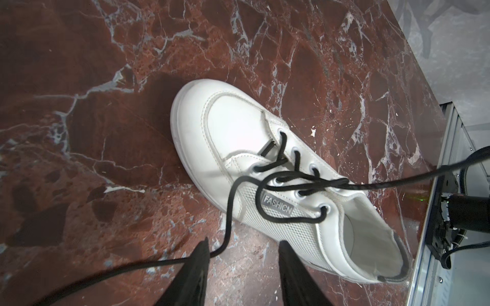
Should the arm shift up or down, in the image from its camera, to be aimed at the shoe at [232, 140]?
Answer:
up
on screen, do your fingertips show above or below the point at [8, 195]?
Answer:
below
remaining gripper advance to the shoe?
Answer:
approximately 6.0 centimeters
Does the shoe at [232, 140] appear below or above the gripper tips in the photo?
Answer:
above
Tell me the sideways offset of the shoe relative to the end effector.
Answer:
0.7 centimeters to the left
